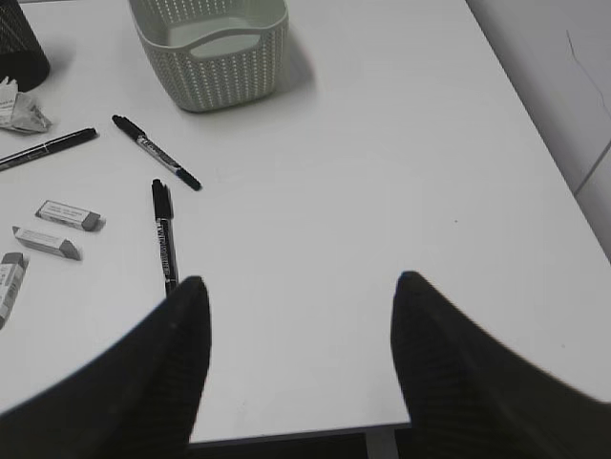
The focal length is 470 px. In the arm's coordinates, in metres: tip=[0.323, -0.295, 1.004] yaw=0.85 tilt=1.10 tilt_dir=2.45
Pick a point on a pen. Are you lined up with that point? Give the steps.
Pen: pixel (164, 234)
Where the gripper would land, going straight down: below the picture
Gap right in the picture ≈ -0.127 m
Gap up in the picture ≈ 0.188 m
Picture right, in the arm's axes = (cos(yaw), sin(yaw)) = (cos(0.85), sin(0.85)) = (0.660, 0.751)
Picture up, in the arm's axes = (-sin(yaw), cos(yaw)) = (-0.751, 0.660)
Move = gap right * picture right + gap up * picture up = -0.127 * (0.660, 0.751) + 0.188 * (-0.751, 0.660) = (-0.225, 0.029) m
Target = tip + move = (0.323, -0.295) + (-0.225, 0.029) = (0.098, -0.266) m
Length of the move = sqrt((-0.225)^2 + 0.029^2) = 0.227 m
Lined up (within 0.02 m)? 0.227 >= 0.02, so no
